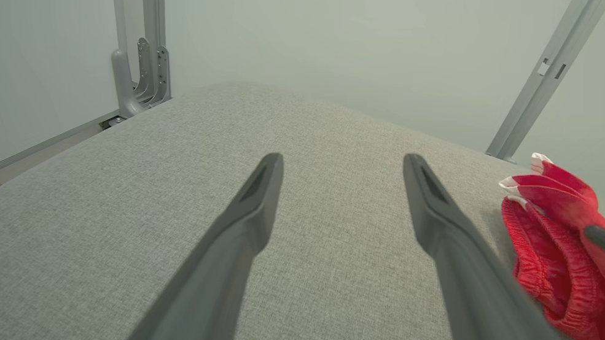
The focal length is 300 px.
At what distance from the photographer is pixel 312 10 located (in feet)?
2.173

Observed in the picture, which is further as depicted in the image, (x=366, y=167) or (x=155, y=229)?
(x=366, y=167)

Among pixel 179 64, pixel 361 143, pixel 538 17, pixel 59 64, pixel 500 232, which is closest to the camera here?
pixel 500 232

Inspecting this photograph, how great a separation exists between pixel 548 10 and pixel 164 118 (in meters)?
0.722

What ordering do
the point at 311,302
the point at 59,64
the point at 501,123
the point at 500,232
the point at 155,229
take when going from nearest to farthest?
the point at 311,302 < the point at 155,229 < the point at 500,232 < the point at 59,64 < the point at 501,123

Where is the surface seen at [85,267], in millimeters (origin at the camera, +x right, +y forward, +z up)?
(-134, 200, -60)

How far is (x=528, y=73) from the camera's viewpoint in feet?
1.939

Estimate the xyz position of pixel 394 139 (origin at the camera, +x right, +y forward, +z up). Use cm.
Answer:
(12.5, 39.4, 4.2)

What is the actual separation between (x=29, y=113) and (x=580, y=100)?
112.6 cm

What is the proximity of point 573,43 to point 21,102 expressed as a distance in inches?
42.53

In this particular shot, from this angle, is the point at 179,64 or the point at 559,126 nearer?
the point at 559,126

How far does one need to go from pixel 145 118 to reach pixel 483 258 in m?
0.361

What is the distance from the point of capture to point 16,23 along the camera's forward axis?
1.642 feet

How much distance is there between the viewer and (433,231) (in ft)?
0.264

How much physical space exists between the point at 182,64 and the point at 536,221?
866mm

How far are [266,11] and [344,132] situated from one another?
18.58 inches

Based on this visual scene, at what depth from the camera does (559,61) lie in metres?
0.561

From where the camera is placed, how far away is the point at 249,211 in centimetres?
8.7

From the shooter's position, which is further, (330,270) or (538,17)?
(538,17)

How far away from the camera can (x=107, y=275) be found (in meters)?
0.199

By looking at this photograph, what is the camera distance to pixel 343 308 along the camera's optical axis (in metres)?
0.201

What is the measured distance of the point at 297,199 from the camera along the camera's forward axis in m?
0.269

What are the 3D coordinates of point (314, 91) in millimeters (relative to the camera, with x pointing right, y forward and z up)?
(31, 762, 202)
